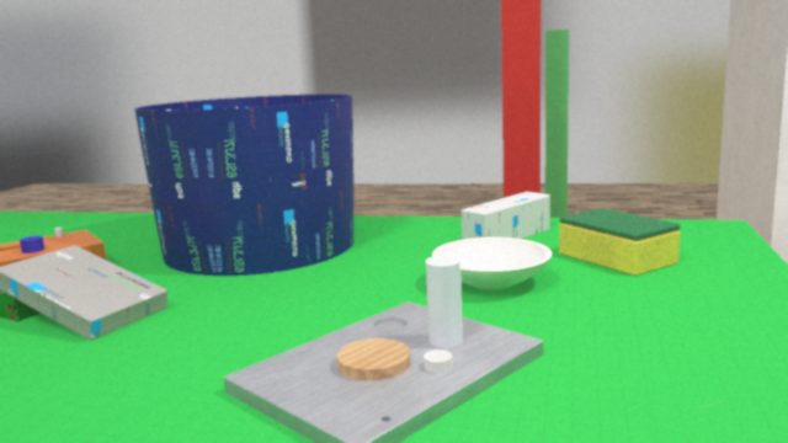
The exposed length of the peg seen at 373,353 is 8 millimetres.
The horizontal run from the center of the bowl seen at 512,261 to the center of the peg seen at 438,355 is 200 millimetres.
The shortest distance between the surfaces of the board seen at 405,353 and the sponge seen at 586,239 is 194 millimetres.
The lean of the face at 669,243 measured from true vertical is 0 degrees.
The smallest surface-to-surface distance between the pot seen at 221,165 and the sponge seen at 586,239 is 225 millimetres.
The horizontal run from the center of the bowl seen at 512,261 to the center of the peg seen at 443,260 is 159 millimetres.
